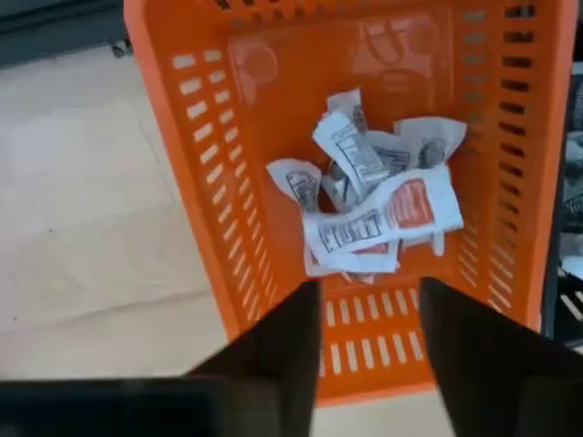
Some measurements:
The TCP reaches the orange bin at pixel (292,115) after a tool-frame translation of 1.0 inches left, 1.6 inches up and 2.6 inches forward.
